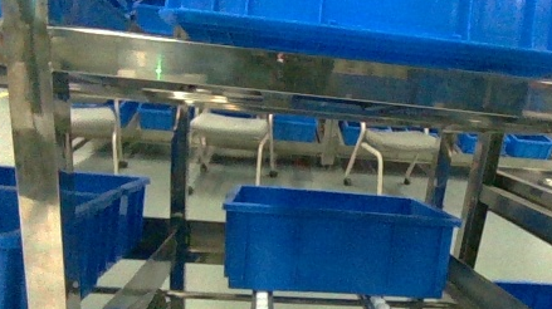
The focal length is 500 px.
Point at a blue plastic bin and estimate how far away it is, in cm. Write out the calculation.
Position in the image: (309, 240)
Edges: (225, 236), (448, 247)
Size in the image = sqrt((448 - 225)^2 + (247 - 236)^2) = 223 px
Physical size: about 45.2 cm
Distance from the camera = focal length * physical size / size in the image = 500 * 45.2 / 223 = 101.3 cm
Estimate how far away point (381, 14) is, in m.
0.46
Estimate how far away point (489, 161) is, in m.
1.22
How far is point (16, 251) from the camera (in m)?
0.59
